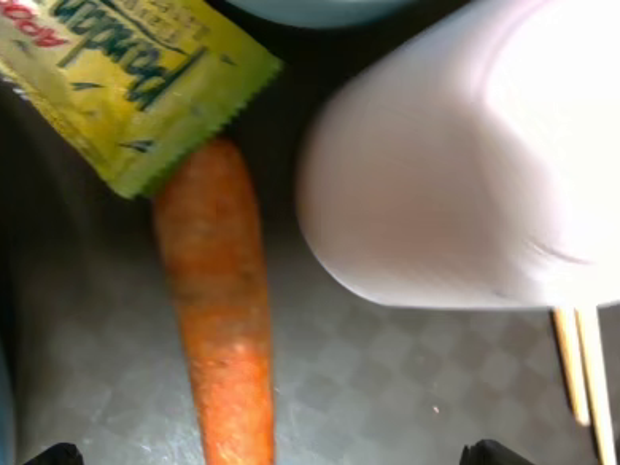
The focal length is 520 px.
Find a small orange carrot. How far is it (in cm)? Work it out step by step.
Location: (221, 351)
Endpoints: (190, 367), (271, 350)
Size in pixels = sqrt((271 - 190)^2 + (367 - 350)^2) = 83 px
Real size: about 2.3 cm
Depth = focal length * real size / size in pixels = 520 * 2.3 / 83 = 14.4 cm
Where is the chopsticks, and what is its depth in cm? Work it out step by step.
Location: (585, 382)
Endpoints: (568, 394), (605, 389)
Size in pixels = sqrt((605 - 568)^2 + (394 - 389)^2) = 37 px
Real size: about 1.3 cm
Depth = focal length * real size / size in pixels = 520 * 1.3 / 37 = 18.3 cm
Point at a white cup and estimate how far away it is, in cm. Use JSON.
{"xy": [522, 152], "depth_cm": 8.2}
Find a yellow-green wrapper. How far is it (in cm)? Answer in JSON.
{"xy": [126, 72], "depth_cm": 13.9}
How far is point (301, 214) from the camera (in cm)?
15.8
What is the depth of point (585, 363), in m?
0.177
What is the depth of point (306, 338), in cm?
16.6
